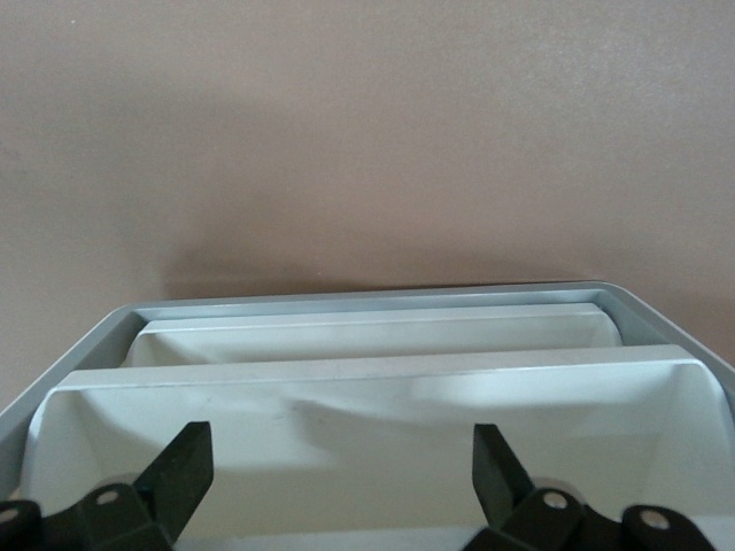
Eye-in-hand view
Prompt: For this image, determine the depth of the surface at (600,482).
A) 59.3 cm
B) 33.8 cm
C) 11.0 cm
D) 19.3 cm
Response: D)

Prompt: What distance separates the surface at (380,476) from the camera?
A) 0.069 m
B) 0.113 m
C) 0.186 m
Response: C)

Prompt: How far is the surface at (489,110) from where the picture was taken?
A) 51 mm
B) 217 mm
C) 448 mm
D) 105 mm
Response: B)

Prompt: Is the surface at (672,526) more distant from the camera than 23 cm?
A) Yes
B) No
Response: B)

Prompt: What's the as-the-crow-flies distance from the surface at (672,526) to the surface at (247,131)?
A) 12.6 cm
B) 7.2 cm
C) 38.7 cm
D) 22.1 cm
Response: D)

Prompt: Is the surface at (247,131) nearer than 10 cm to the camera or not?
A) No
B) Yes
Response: A)

